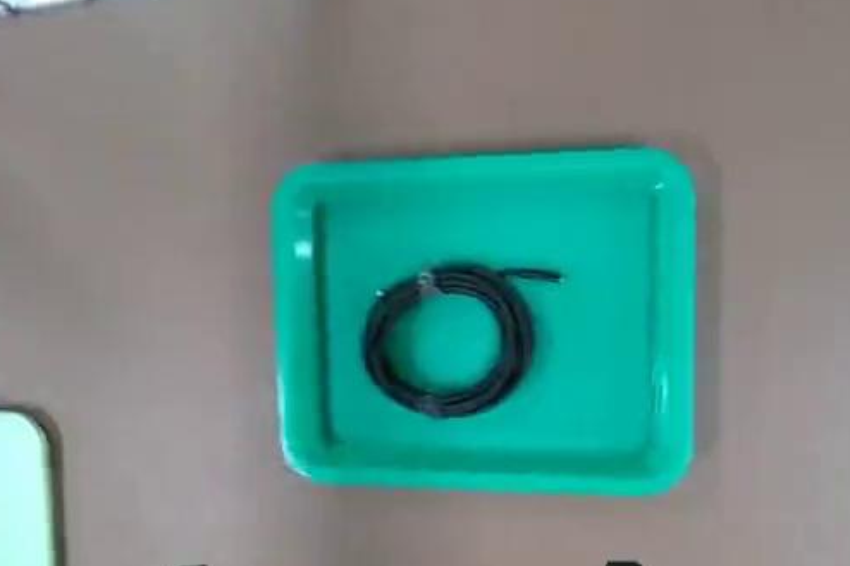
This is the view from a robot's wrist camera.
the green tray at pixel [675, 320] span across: 13.4 in
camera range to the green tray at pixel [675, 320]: 20.0 in
